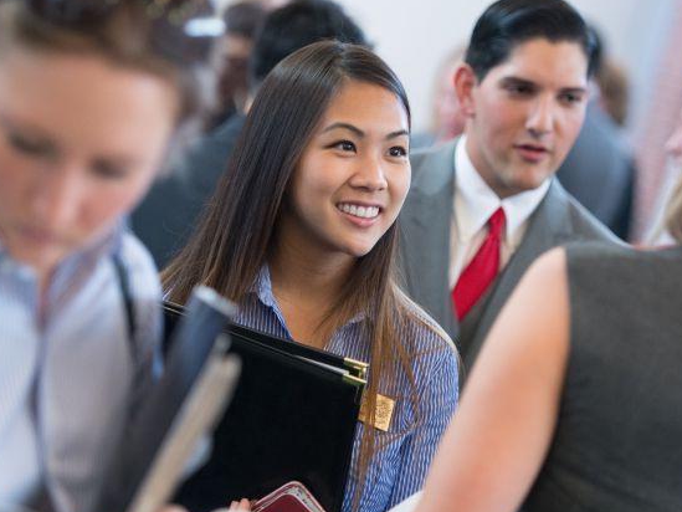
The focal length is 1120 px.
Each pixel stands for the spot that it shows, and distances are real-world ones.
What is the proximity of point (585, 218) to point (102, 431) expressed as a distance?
231 cm

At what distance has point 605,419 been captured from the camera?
1.34 meters

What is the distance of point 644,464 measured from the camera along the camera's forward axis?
1.35 meters

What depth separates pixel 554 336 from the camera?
4.33ft

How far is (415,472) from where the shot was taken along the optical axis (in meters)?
2.18

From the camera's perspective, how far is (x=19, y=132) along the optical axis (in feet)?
3.14

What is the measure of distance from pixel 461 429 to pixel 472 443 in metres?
0.02

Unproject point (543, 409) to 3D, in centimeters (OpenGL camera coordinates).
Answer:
(24, -18, -134)

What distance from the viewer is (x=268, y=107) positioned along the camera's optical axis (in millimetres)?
2352

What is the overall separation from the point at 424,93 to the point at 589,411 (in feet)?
20.7

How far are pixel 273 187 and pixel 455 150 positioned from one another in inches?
43.1

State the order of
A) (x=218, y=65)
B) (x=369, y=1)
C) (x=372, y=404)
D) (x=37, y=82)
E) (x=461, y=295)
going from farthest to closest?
(x=369, y=1)
(x=461, y=295)
(x=372, y=404)
(x=218, y=65)
(x=37, y=82)

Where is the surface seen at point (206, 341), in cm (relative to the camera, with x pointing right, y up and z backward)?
(-13, -8, -105)

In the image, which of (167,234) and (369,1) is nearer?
(167,234)

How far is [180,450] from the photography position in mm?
998

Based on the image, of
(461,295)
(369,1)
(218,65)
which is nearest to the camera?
(218,65)

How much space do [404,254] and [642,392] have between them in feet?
5.47

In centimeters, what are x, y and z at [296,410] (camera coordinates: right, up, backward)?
(-7, -24, -174)

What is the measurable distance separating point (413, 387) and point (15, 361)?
1.27 meters

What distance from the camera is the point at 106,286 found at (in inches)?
44.7

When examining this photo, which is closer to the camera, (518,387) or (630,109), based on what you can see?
(518,387)

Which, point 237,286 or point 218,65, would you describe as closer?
point 218,65

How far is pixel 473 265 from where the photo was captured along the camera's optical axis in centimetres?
306
